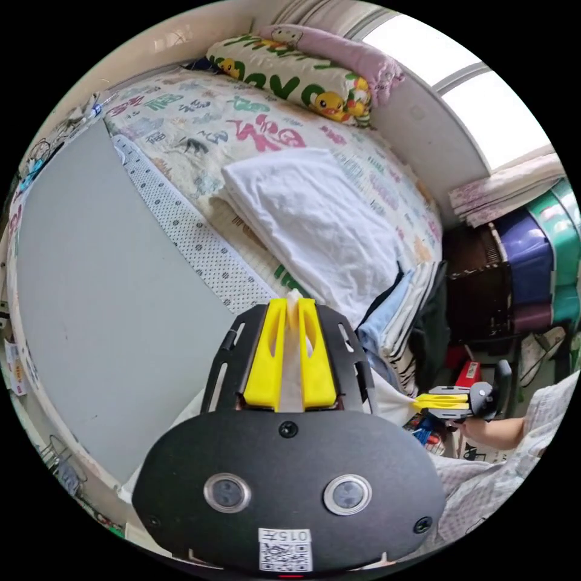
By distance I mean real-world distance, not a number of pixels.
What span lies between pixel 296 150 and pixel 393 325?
48.2 centimetres

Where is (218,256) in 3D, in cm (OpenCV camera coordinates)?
(-13.8, -7.5, 29.3)

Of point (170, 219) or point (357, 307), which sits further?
point (357, 307)

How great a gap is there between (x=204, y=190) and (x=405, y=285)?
56.6 centimetres

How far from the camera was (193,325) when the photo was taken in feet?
0.85

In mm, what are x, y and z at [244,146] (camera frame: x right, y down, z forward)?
(-136, -421, 354)

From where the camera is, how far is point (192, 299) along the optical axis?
26.4 cm

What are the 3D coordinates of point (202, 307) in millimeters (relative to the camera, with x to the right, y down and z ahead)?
(-155, 18, 269)

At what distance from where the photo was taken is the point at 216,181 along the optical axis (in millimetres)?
313

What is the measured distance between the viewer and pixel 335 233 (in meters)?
0.34

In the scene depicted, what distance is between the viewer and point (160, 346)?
230 millimetres

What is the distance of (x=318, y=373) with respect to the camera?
0.236 feet

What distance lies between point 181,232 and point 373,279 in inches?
16.49

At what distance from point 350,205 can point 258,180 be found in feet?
0.77

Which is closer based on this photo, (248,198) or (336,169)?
(248,198)

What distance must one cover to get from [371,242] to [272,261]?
0.24 metres

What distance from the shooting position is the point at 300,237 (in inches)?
12.92

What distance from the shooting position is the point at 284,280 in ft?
1.11

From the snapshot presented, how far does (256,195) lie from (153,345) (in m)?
0.32

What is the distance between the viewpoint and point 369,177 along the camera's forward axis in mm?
565

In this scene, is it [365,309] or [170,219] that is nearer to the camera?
[170,219]
